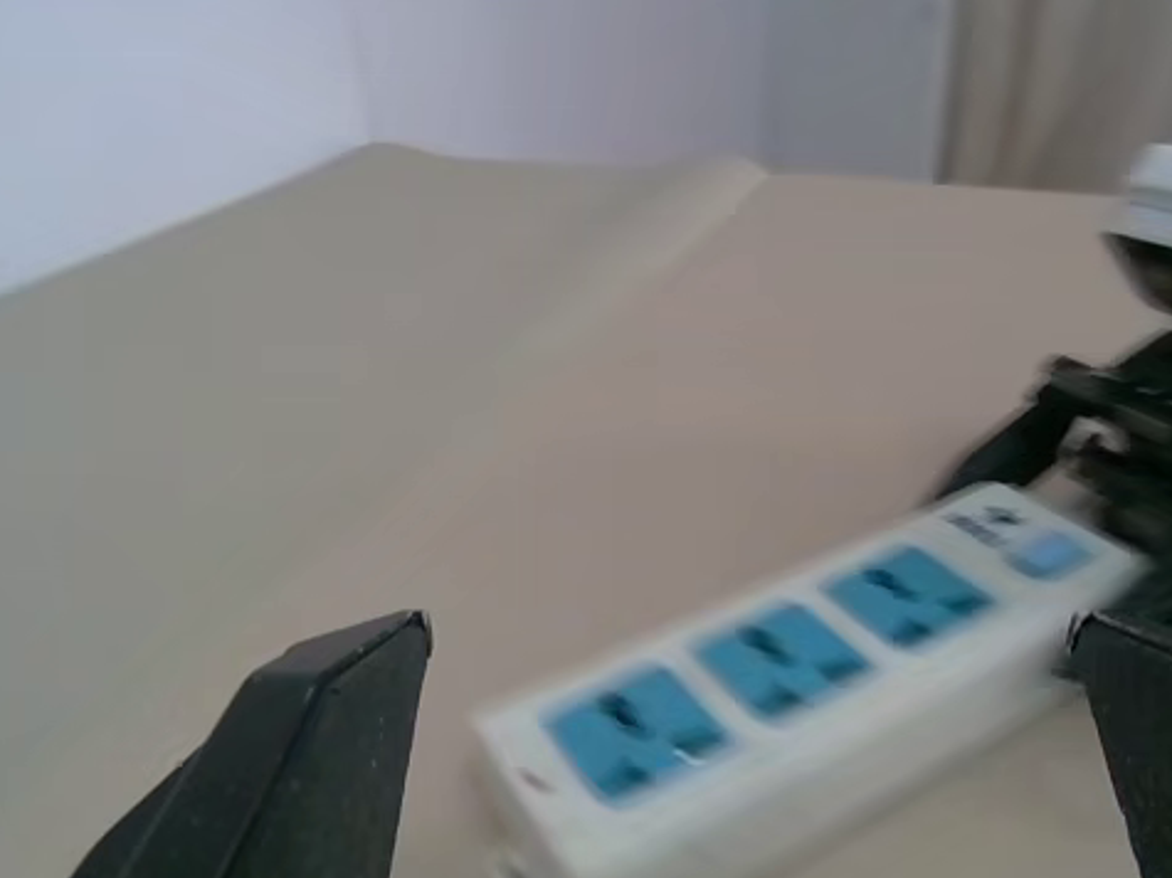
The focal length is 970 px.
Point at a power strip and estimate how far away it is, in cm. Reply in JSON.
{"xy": [687, 765], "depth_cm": 22.6}
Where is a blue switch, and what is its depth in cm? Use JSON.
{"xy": [906, 595], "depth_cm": 27.1}
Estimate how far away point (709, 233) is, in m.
0.64
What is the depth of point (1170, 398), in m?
0.28
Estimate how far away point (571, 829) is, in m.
0.21
